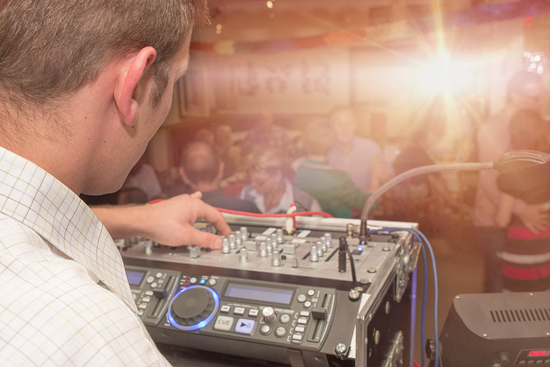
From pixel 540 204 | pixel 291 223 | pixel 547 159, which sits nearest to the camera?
pixel 547 159

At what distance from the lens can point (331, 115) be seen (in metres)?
2.23

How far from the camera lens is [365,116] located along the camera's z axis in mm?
2174

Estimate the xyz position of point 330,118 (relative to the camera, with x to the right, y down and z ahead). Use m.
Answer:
(0.29, -0.34, 2.24)

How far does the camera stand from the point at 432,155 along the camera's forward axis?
2051 millimetres

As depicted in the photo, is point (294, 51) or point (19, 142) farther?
point (294, 51)

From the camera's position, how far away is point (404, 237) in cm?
109

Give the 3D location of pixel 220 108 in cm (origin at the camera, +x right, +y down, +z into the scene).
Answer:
(-32, -44, 248)

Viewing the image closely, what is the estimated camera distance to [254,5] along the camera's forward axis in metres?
2.23

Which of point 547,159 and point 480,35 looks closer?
point 547,159

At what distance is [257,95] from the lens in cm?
236

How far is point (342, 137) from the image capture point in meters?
2.25

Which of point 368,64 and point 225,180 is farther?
point 225,180

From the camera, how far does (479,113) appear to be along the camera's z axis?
1.97 m

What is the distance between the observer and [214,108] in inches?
98.2

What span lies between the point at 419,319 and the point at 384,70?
1.13 meters

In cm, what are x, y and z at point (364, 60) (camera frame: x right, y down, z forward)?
(44, -60, 210)

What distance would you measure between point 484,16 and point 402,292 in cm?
146

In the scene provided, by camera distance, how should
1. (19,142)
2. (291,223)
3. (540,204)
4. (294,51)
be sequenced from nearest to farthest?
1. (19,142)
2. (291,223)
3. (540,204)
4. (294,51)

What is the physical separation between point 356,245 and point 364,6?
54.9 inches

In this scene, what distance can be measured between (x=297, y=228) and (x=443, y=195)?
3.70 feet

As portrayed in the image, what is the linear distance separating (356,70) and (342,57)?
0.32 feet

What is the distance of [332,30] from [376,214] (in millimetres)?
948
